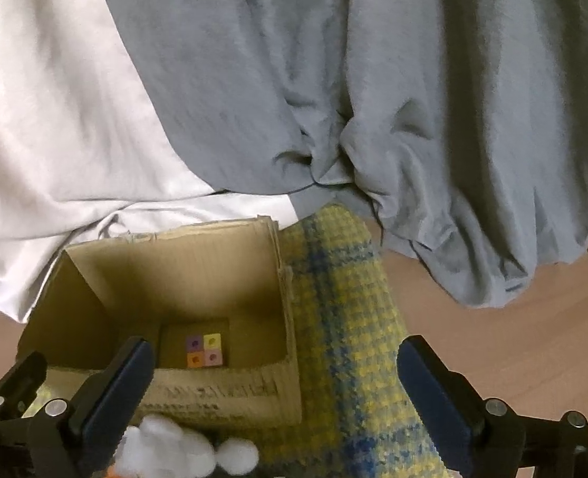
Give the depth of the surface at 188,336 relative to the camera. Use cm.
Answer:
34.9 centimetres
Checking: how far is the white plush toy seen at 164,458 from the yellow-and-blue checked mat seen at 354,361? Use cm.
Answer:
22.4 centimetres
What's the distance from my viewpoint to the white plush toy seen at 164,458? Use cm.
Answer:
19.7 centimetres
